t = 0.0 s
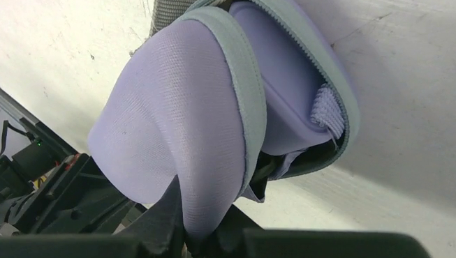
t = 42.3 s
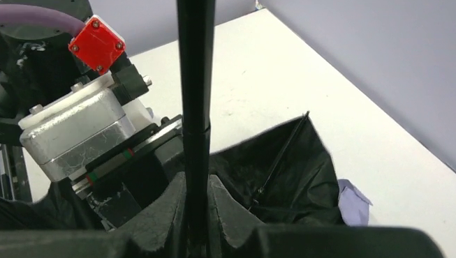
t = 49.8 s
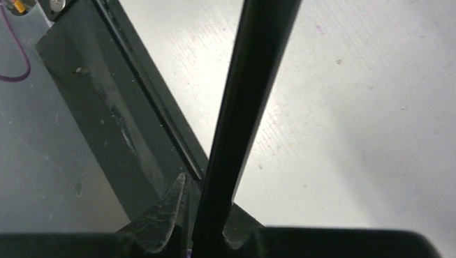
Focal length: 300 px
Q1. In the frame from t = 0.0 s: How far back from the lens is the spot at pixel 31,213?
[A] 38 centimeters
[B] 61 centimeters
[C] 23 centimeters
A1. [C]

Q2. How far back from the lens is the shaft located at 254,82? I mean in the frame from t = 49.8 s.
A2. 6 centimeters

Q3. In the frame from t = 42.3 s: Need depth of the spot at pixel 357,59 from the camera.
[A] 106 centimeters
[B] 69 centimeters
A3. [B]

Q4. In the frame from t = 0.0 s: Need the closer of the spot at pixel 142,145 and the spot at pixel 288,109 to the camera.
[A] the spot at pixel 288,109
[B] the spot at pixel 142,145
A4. [A]

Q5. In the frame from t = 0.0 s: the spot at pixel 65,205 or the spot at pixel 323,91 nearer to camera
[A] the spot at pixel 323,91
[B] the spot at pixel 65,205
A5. [A]

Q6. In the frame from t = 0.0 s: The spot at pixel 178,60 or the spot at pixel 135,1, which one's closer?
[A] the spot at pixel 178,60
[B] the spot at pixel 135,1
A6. [A]

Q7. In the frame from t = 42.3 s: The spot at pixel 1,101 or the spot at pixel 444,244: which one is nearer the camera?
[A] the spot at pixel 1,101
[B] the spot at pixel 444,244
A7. [A]

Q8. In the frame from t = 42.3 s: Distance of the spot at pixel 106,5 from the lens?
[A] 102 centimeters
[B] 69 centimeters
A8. [B]

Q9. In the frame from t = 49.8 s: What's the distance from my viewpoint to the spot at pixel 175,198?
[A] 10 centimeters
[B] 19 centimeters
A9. [A]

